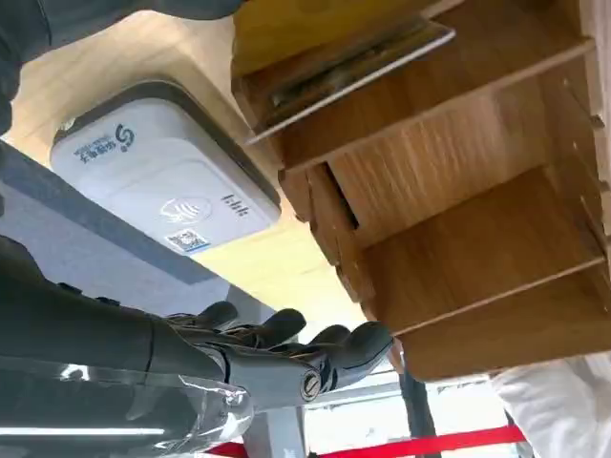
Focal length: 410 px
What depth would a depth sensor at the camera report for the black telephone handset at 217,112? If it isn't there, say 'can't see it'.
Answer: can't see it
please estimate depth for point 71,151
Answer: Depth: 205 mm.
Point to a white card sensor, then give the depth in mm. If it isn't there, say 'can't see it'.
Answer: 163,186, 230 mm
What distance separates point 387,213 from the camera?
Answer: 218 mm or so.
